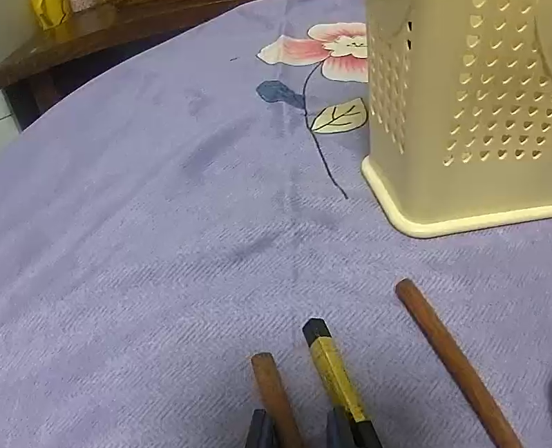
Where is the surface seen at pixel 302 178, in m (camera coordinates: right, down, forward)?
(0.013, -0.023, 0.208)

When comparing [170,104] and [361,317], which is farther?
[170,104]

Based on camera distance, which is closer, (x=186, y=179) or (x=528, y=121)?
(x=528, y=121)

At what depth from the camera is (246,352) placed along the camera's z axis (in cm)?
13.9

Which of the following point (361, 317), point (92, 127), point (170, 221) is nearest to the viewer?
point (361, 317)

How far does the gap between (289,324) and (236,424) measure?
4.1 cm

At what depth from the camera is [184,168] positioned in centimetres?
22.6

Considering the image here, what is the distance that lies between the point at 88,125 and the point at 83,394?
8.70 inches

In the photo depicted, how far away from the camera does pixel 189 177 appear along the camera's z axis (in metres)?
0.219

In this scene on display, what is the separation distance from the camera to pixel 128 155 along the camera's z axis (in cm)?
24.7

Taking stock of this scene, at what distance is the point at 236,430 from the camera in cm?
11.9

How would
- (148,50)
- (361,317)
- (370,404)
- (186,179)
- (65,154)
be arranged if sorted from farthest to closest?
(148,50)
(65,154)
(186,179)
(361,317)
(370,404)

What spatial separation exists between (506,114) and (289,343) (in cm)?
11.7

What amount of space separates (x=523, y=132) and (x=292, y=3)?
372 mm

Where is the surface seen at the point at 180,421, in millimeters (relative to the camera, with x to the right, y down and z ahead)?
(-31, 62, 122)

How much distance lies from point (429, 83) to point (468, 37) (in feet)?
0.070

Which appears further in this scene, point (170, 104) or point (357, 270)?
point (170, 104)

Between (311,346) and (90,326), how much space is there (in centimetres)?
8.8

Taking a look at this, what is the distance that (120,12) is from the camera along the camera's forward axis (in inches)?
27.96

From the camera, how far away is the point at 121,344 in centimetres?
14.7

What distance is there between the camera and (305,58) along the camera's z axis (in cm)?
33.4

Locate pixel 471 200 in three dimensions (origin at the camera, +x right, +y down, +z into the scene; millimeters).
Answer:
(82, -13, 167)

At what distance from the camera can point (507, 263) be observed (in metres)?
0.159
